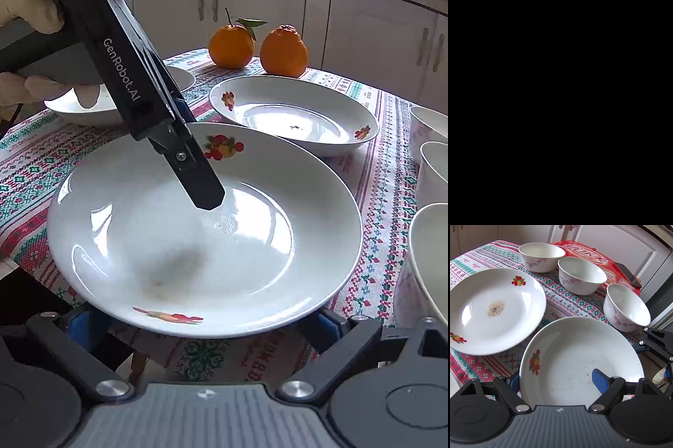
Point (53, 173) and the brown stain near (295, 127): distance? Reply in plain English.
Just about 25.0 cm.

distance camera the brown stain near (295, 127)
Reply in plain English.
The camera is 32.7 cm from the brown stain near (295, 127).

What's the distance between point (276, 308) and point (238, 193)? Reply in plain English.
roughly 9.9 cm

